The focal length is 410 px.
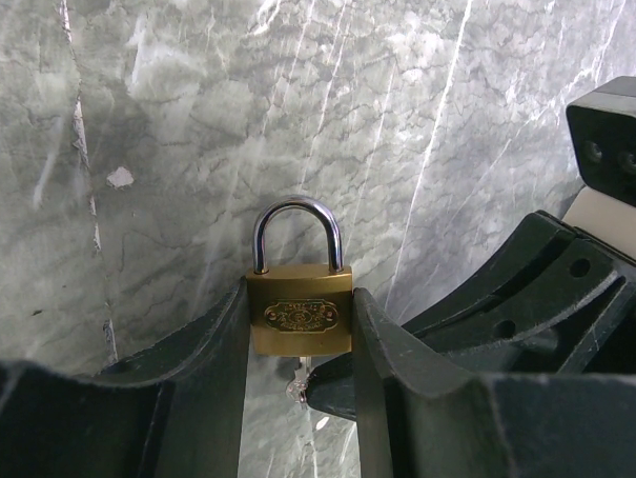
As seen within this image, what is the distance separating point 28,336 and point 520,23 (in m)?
0.303

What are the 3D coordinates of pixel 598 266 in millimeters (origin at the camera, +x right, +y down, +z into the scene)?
(95, 9, 137)

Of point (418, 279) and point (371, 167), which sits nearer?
point (371, 167)

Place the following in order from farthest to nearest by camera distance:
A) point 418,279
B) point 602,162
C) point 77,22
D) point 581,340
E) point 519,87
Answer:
point 519,87
point 418,279
point 602,162
point 581,340
point 77,22

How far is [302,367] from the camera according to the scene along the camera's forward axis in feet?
0.548

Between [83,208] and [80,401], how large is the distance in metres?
0.087

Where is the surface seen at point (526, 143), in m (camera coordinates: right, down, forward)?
(0.149, -0.068, 0.292)

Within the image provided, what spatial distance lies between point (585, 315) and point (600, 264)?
19 mm

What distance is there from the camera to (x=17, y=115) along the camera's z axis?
102 mm

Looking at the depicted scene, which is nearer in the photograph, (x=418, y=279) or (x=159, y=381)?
(x=159, y=381)

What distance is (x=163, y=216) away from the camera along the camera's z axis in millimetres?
130

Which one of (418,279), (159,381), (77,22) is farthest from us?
(418,279)

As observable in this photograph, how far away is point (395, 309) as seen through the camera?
21.9 centimetres

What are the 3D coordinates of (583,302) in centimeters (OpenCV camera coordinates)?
(8.9, 2.1, 13.6)

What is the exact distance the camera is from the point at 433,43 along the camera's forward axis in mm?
205

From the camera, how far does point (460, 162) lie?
0.783 feet

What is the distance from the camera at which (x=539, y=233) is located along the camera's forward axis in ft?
0.537

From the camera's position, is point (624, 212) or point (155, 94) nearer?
point (155, 94)

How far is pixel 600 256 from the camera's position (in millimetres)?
138

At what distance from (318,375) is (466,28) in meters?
0.194

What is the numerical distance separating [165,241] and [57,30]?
0.206 feet

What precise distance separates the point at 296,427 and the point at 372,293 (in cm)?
7.2

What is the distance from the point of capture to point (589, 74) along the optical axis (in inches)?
13.90
